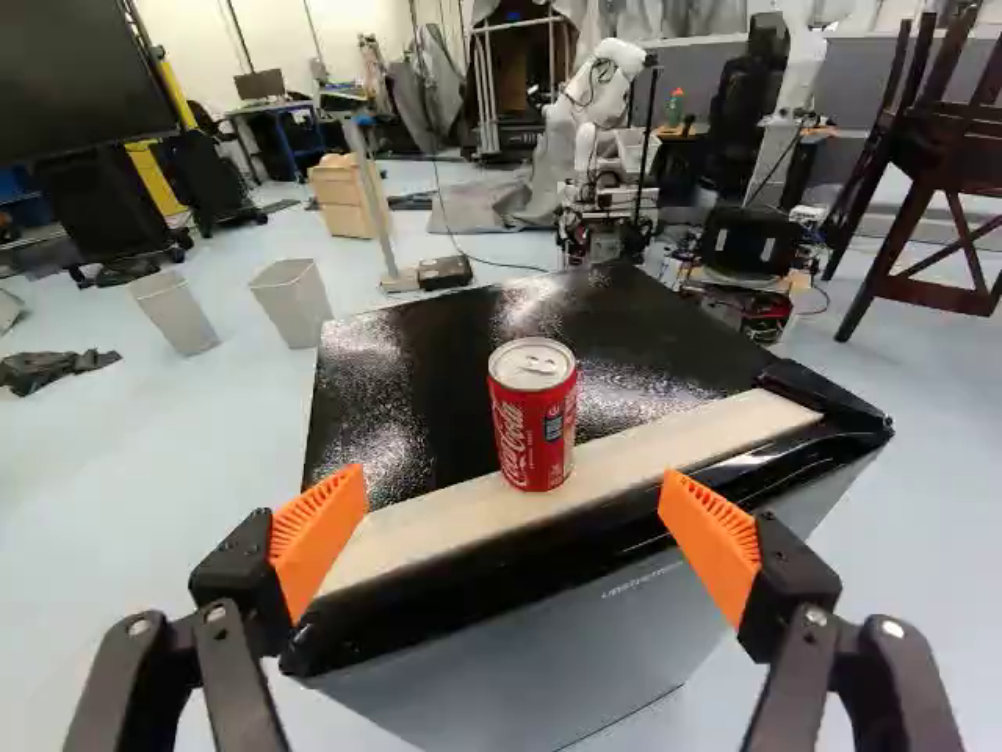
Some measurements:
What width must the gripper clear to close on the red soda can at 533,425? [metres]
0.054
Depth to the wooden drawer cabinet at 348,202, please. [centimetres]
316.7
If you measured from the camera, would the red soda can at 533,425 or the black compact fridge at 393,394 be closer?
red soda can
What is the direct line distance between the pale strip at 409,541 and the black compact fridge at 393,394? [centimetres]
16.9
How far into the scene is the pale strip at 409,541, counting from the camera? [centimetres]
26.6
